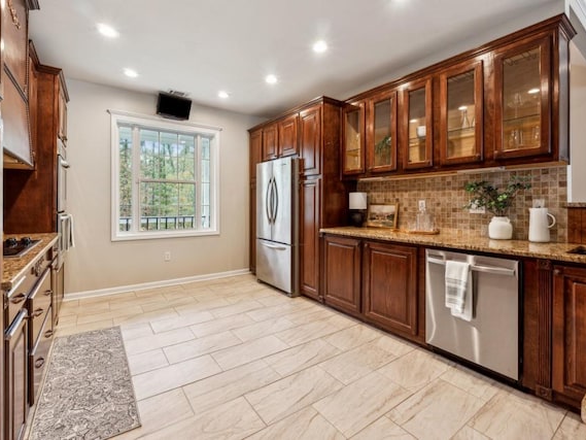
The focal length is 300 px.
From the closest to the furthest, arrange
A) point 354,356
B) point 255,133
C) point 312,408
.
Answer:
1. point 312,408
2. point 354,356
3. point 255,133

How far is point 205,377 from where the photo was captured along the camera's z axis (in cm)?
216

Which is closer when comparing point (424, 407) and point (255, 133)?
point (424, 407)

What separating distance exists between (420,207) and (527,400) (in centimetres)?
185

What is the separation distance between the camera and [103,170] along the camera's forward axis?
3.92 m

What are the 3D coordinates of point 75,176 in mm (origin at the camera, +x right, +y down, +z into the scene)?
(-2691, -537, 3758)

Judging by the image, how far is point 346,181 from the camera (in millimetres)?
3823

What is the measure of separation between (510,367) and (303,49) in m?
3.15

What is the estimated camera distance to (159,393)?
77.9 inches

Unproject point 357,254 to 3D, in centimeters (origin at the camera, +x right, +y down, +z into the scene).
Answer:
(67, 35, 313)

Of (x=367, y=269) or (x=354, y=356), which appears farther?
(x=367, y=269)

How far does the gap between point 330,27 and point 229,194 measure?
2.97 m

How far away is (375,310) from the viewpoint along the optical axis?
2956mm

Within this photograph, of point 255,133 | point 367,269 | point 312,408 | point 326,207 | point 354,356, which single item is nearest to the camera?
point 312,408

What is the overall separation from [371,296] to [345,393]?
3.83 ft

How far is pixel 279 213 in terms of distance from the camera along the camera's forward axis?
4101 mm

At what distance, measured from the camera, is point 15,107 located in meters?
1.97

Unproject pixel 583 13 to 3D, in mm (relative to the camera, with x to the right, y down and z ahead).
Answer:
(2285, -1621, 2392)

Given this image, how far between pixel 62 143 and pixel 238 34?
2090 mm

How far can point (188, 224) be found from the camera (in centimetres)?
476

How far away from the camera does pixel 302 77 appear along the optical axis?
145 inches

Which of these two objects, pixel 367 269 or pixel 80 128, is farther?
pixel 80 128

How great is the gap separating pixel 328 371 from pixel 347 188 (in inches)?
89.2
